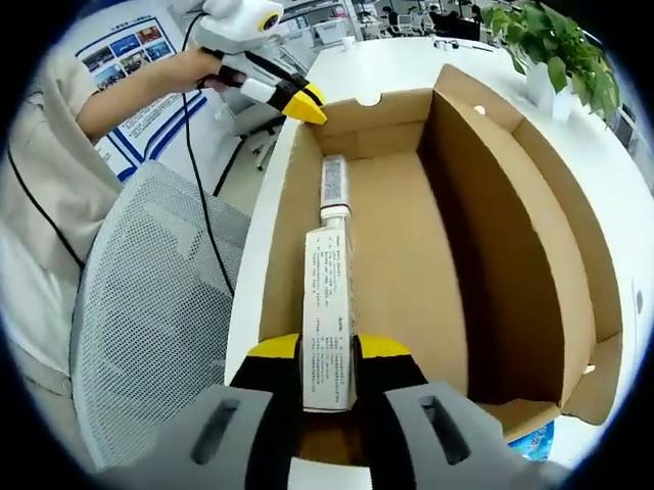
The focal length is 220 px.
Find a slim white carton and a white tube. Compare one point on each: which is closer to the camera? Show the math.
Slim white carton: at (329, 306), depth ≈ 11.7 cm
White tube: at (334, 184), depth ≈ 21.5 cm
Depths: 11.7 < 21.5
Answer: slim white carton
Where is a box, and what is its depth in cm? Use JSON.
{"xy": [491, 204], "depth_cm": 12.2}
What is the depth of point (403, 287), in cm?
17.2
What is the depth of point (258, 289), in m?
0.216
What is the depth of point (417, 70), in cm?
42.0
